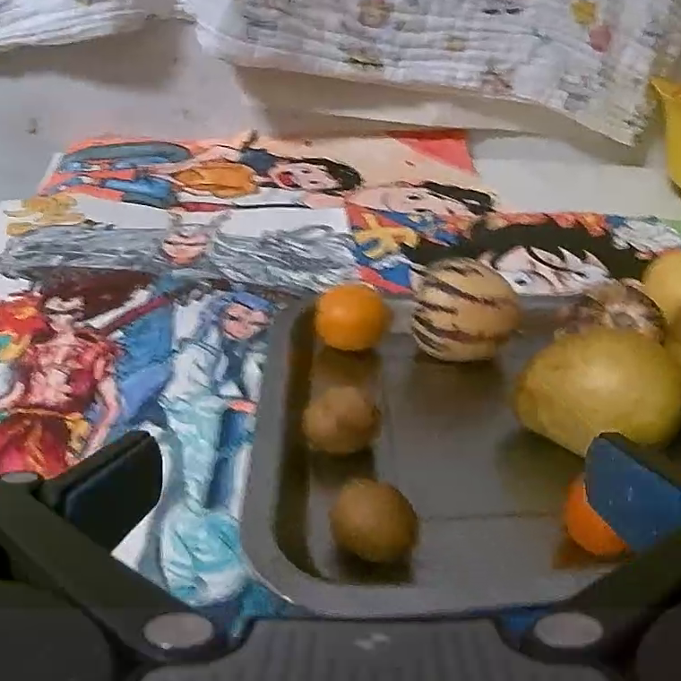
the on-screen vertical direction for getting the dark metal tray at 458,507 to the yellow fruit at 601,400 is up
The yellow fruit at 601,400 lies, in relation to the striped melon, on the right side of it in the image.
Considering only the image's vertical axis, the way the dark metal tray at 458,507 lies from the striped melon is down.
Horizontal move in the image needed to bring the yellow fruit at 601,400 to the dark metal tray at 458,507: left.
